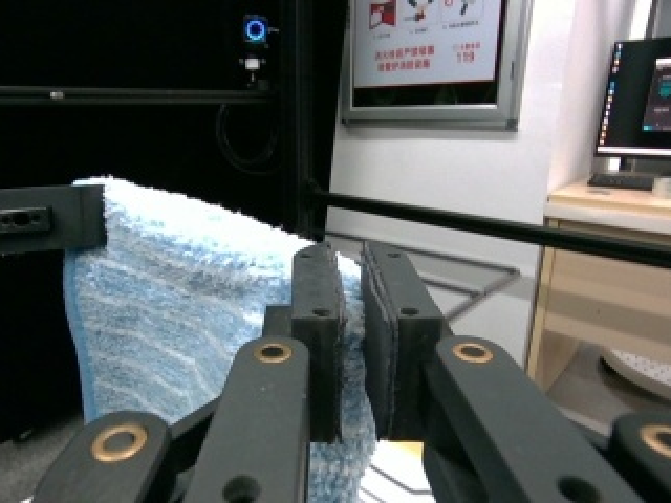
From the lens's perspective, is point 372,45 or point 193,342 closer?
point 193,342

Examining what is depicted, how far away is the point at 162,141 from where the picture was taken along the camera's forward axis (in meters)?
1.309

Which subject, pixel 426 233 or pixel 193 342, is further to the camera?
pixel 426 233

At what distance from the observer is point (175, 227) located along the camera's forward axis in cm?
14.6

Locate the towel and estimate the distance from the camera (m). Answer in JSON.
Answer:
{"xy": [179, 315], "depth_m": 0.144}

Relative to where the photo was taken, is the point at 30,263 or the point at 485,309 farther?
the point at 485,309

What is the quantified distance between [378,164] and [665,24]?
106.1 cm

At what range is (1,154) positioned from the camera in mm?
1004

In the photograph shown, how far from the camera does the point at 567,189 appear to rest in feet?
4.470

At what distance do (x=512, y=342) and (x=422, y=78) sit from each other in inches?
34.73

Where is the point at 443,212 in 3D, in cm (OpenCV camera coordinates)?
(27.9, -10.1, 120.8)

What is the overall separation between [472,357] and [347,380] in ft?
0.099

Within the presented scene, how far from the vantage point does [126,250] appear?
160 millimetres

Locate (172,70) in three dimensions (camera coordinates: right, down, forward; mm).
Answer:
(-460, -513, 1258)

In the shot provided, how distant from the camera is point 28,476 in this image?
3.911 feet

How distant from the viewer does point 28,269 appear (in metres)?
1.161

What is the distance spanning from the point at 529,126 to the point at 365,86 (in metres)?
0.565

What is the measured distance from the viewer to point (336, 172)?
177.4cm
